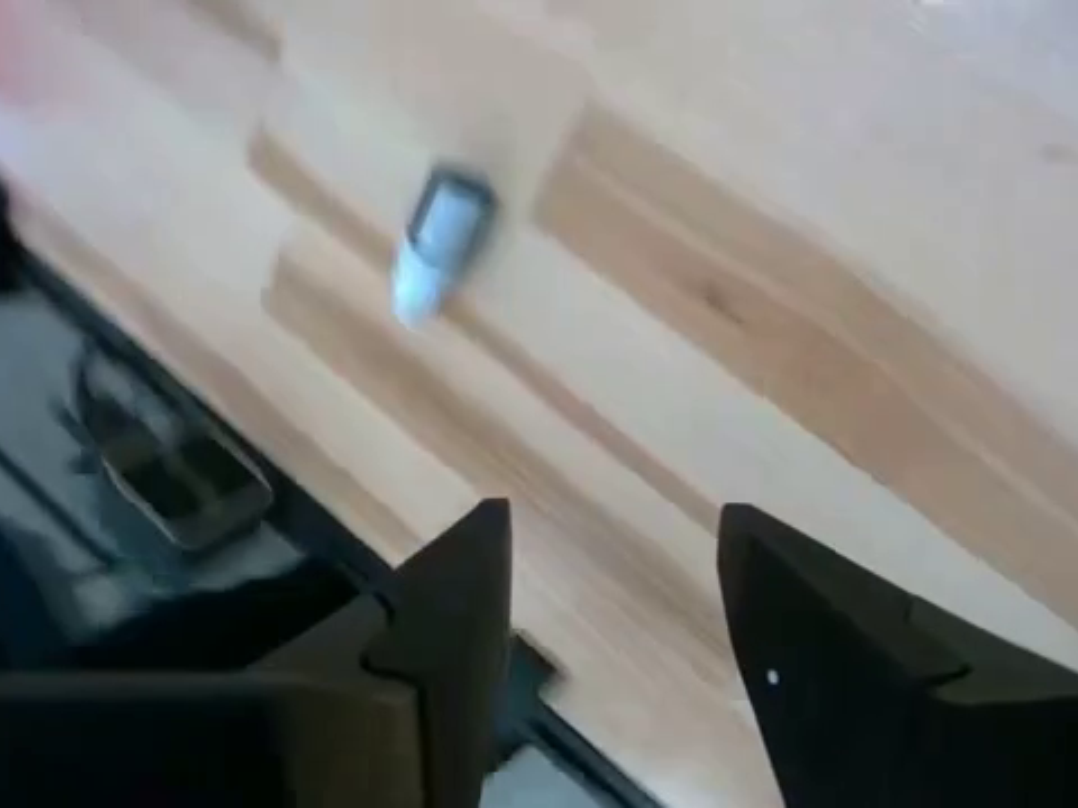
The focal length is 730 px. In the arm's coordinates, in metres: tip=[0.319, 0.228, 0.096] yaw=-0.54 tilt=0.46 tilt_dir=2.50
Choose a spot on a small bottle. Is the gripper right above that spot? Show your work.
Small bottle: at (436, 236)
Spot straight below the gripper: (760, 370)
Error right in the image: about -0.094 m
Error up in the image: about 0.032 m
Image right, in the arm's axes = (cos(yaw), sin(yaw)) = (cos(-0.54), sin(-0.54)) = (0.858, -0.514)
Image up, in the arm's axes = (-sin(yaw), cos(yaw)) = (0.514, 0.858)
Move = error right * image right + error up * image up = -0.094 * (0.858, -0.514) + 0.032 * (0.514, 0.858) = (-0.064, 0.076) m
Goal = tip + move = (0.319, 0.228) + (-0.064, 0.076) = (0.255, 0.304) m
Distance to move = sqrt((-0.064)^2 + 0.076^2) = 0.099 m
Lined up (within 0.02 m)? 0.099 >= 0.02, so no
